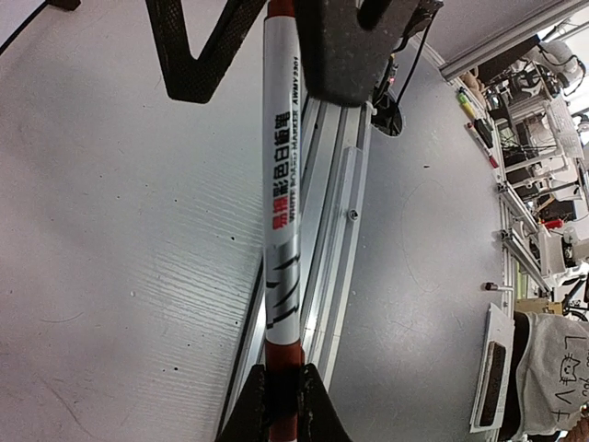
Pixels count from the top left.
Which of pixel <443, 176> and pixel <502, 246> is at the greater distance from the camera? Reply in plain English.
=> Pixel <502, 246>, it's more distant.
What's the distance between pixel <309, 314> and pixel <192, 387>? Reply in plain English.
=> approx 0.118 m
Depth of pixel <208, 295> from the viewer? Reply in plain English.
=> Its depth is about 0.236 m.
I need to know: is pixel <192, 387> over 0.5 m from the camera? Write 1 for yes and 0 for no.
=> 0
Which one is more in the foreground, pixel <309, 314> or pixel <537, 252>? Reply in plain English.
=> Pixel <309, 314>.
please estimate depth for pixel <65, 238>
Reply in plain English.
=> I'd say 0.187 m.
